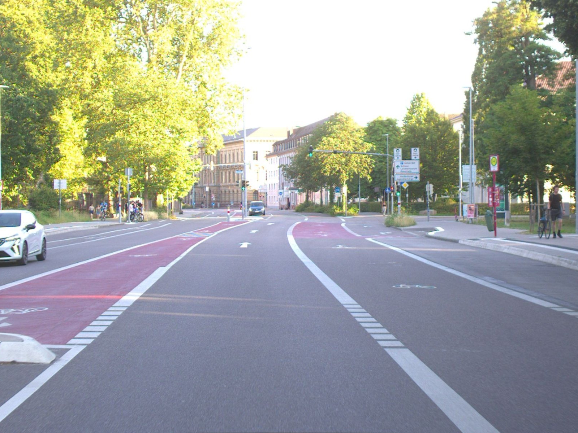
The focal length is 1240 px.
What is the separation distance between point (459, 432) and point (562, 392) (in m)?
2.18

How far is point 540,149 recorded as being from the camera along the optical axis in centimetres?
5368

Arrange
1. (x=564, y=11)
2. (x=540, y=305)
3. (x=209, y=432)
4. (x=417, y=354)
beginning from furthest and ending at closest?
(x=564, y=11), (x=540, y=305), (x=417, y=354), (x=209, y=432)

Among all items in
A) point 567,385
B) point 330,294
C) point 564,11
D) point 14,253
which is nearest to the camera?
point 567,385

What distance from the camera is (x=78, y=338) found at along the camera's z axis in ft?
45.2

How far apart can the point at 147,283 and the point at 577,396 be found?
13889 mm

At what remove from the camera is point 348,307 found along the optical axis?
18.2 metres

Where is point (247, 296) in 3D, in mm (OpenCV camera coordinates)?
(-681, 1302, 20139)

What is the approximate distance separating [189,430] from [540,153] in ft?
154

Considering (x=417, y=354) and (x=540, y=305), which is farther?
(x=540, y=305)

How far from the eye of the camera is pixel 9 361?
37.6 ft

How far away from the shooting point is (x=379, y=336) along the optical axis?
14.4 m

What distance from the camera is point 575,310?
18316mm

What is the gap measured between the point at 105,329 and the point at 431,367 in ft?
15.6

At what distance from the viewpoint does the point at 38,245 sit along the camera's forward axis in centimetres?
3197

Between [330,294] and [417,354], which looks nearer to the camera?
[417,354]

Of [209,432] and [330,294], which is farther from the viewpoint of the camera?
[330,294]

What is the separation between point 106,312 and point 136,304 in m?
1.40

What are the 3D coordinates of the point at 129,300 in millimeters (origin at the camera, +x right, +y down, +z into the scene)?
(-2459, 1283, 19006)

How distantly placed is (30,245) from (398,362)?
2137 centimetres

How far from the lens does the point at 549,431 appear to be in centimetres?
834

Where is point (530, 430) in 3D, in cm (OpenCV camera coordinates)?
(163, 144, 841)

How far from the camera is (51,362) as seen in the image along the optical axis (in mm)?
11487
